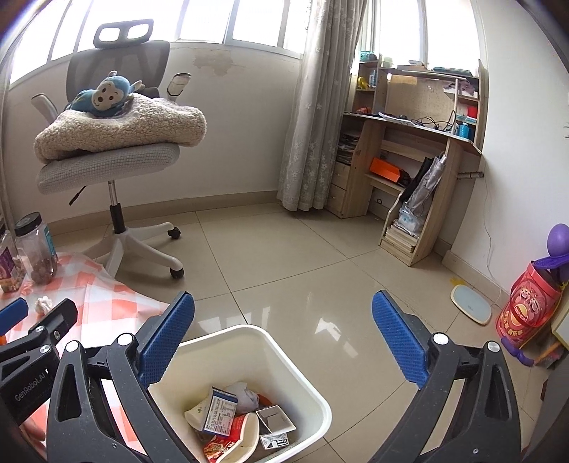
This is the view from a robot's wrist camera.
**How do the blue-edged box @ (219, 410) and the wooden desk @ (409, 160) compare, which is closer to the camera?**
The blue-edged box.

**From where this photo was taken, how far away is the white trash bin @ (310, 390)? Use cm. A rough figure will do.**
25 cm.

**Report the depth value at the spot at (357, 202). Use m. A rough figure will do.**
1.50 m.

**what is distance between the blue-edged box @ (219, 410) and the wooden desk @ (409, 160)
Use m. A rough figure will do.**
1.56 m.

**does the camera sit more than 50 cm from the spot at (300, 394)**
Nope.

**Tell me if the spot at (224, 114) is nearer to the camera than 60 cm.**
Nope.

